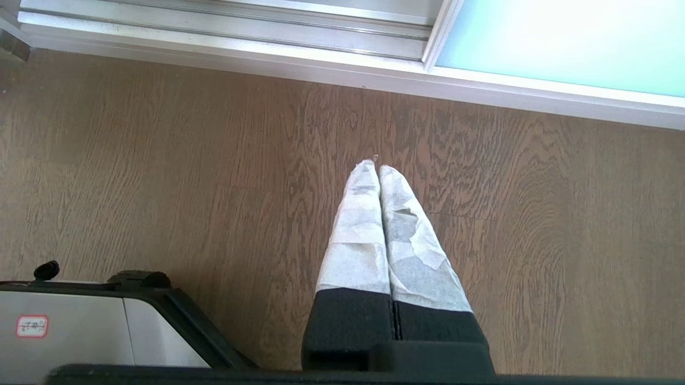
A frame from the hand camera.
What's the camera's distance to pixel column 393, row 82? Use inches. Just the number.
24.8
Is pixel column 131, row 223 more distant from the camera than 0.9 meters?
No.
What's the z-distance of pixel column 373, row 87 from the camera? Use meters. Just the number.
0.651
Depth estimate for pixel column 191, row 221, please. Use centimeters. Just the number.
62.0
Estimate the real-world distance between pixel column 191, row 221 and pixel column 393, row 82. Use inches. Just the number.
17.5
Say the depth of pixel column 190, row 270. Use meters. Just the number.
0.608
